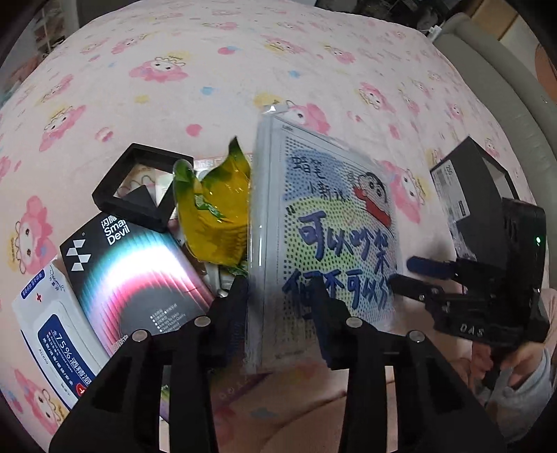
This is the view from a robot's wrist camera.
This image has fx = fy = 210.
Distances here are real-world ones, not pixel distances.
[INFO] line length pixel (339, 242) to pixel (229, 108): 0.189 m.
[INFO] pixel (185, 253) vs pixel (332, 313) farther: Pixel (185, 253).
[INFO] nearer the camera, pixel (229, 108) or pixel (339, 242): Pixel (339, 242).
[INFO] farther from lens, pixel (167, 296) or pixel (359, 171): Pixel (359, 171).
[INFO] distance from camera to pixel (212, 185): 0.137 m.
